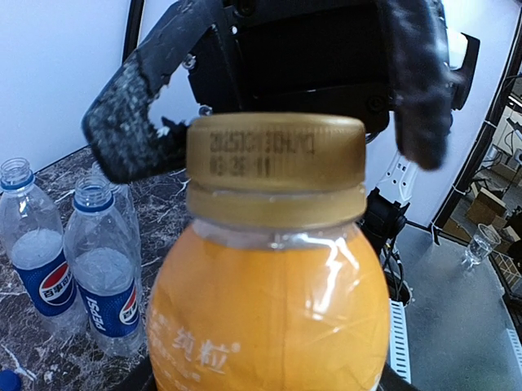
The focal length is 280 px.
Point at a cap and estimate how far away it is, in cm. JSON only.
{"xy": [269, 170], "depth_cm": 5.2}
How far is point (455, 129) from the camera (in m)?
0.579
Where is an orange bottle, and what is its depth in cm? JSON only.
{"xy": [269, 301], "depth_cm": 5.3}
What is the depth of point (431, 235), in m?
0.696
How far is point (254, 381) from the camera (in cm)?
4.8
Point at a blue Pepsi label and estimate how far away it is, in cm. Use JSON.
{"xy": [50, 284], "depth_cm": 21.1}
